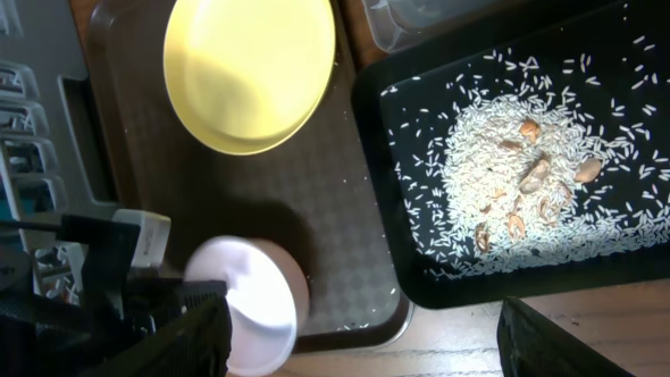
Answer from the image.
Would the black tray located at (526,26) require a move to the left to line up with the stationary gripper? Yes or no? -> yes
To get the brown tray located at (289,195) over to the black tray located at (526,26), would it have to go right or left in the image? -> right
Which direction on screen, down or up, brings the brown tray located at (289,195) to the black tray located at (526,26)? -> up
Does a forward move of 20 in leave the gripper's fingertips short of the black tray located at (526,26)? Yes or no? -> no
